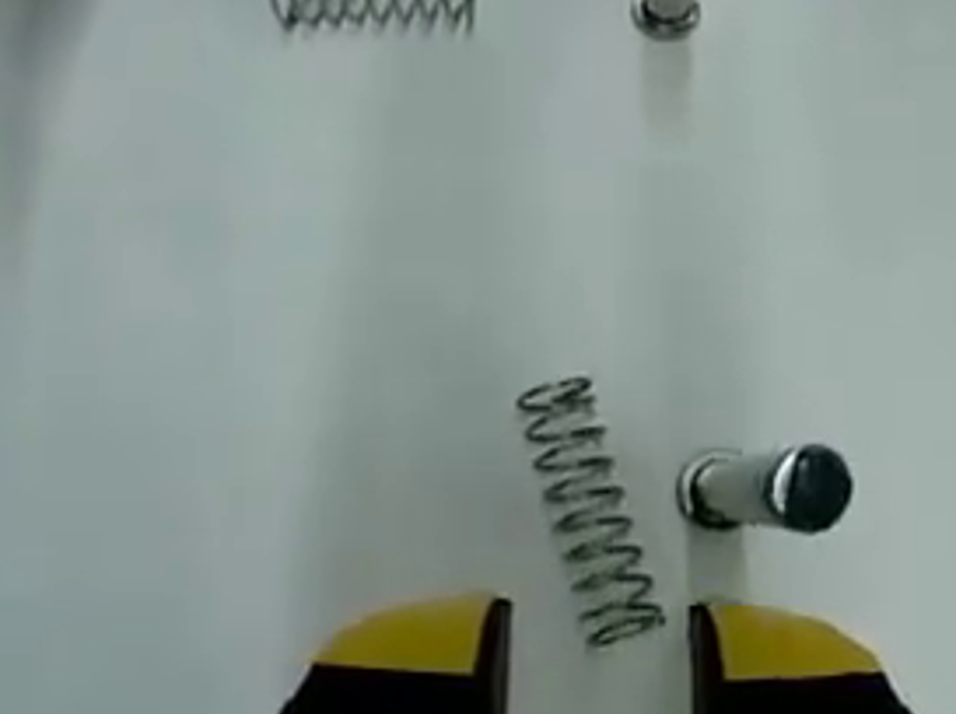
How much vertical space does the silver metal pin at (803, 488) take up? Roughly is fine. It stands 6 cm high.
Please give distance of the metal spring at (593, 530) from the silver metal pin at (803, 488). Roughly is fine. Close to 6 cm.
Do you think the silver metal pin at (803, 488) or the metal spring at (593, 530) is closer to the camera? The silver metal pin is in front.
